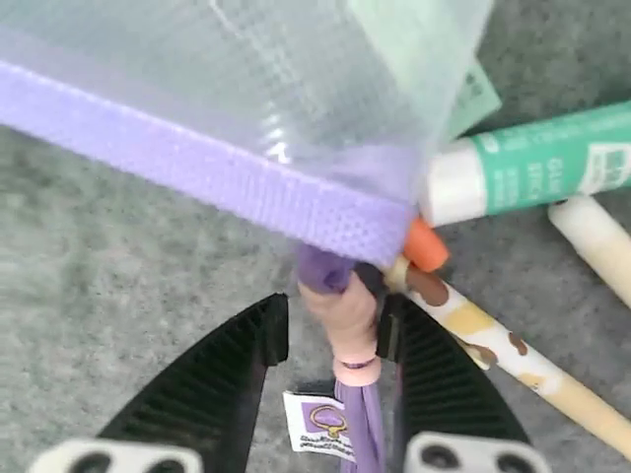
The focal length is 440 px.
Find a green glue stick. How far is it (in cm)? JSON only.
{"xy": [546, 162], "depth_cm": 10.6}
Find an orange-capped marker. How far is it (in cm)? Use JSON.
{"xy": [426, 250], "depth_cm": 11.8}
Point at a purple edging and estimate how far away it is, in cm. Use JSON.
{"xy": [333, 217], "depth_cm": 7.7}
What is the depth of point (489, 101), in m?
0.104
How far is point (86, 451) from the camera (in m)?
0.070
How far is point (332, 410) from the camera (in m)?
0.149
